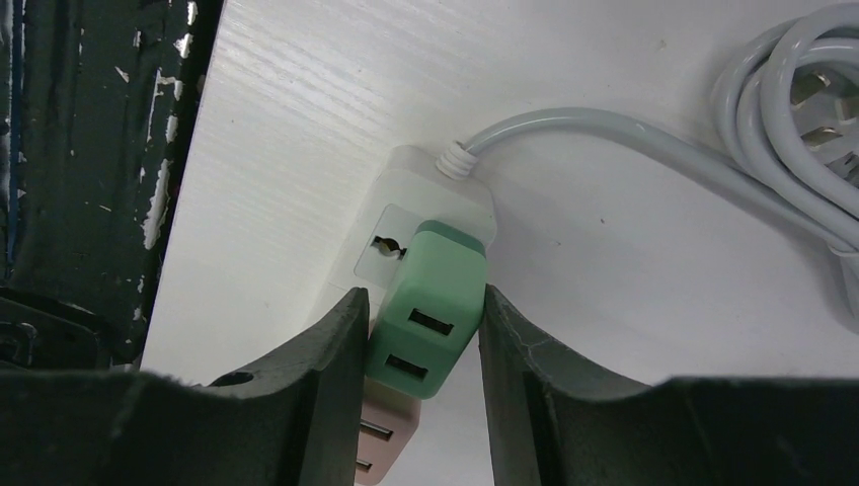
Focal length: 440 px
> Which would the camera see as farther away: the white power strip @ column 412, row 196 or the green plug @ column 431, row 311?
The white power strip.
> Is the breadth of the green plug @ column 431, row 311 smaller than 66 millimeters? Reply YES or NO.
YES.
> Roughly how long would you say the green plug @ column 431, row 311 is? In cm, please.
Around 5.7 centimeters.
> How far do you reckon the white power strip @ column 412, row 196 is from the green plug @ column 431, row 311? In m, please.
Around 0.050 meters.
